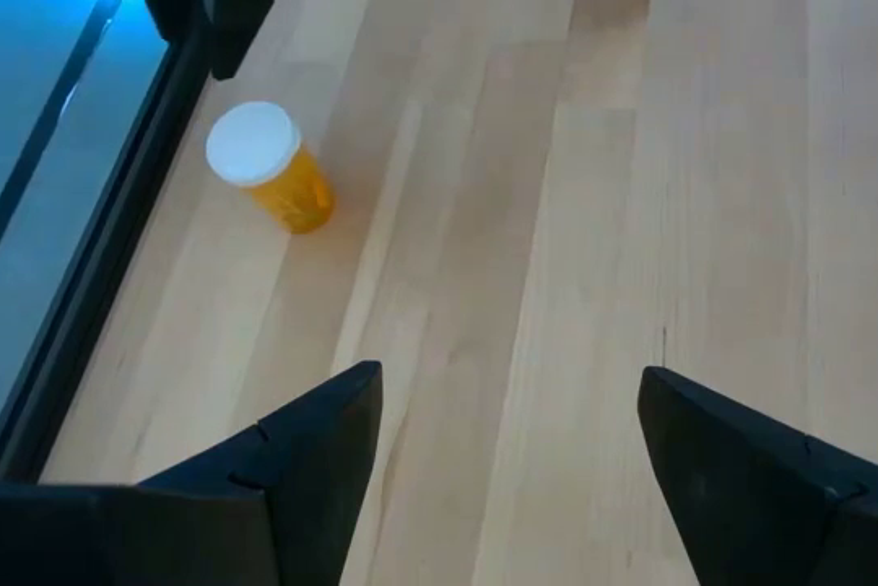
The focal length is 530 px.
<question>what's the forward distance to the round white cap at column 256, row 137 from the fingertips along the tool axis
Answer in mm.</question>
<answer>173 millimeters</answer>
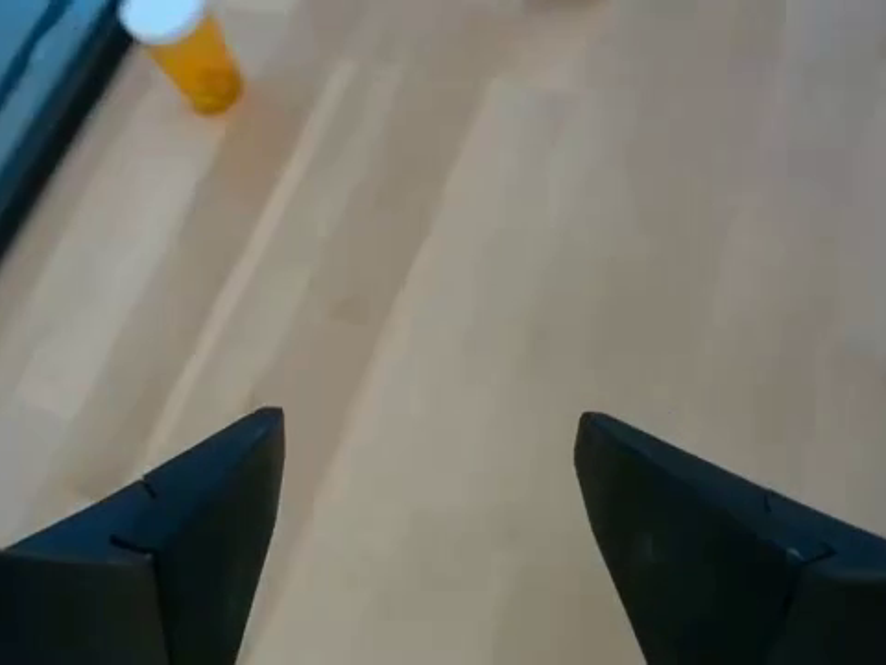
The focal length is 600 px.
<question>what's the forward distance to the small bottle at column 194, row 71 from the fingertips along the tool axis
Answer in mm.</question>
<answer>268 millimeters</answer>
